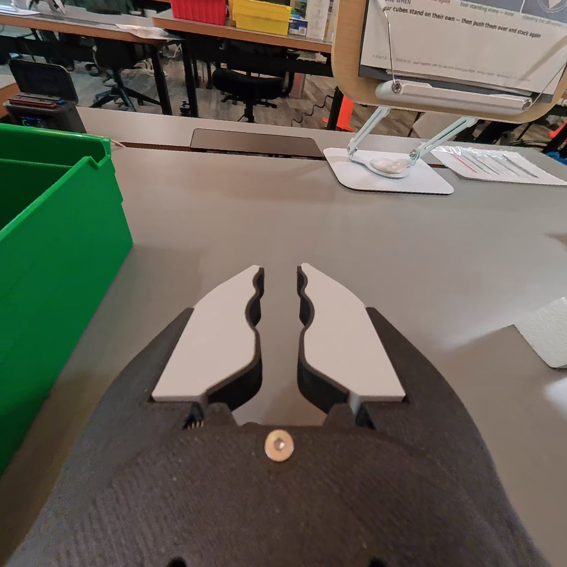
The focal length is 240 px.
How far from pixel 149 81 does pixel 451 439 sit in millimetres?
4404

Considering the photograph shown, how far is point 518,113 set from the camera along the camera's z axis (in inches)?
12.89

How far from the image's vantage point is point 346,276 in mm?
268

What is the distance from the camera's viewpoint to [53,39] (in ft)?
3.763

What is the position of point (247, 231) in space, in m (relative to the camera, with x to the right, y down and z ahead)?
(-0.046, -0.065, 0.298)

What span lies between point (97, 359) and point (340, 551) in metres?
0.206

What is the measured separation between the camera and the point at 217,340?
0.260 feet

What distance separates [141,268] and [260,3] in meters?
1.656

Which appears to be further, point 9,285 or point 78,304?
point 78,304

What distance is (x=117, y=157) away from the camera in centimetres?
37.5

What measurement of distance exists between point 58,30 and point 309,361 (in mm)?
1851

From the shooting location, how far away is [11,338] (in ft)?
0.410

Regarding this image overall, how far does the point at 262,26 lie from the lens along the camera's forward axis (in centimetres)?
125.4

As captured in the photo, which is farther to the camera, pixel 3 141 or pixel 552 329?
pixel 552 329

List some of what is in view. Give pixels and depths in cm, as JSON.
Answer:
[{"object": "white block", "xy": [549, 331], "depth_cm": 22.2}, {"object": "stand", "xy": [389, 178], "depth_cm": 44.2}, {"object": "green bin", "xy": [55, 245], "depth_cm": 14.6}]

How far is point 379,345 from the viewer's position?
0.078 metres

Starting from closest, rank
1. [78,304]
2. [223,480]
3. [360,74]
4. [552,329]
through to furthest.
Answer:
[223,480]
[78,304]
[552,329]
[360,74]

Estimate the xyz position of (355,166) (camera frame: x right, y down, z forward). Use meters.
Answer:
(0.139, -0.225, 0.459)
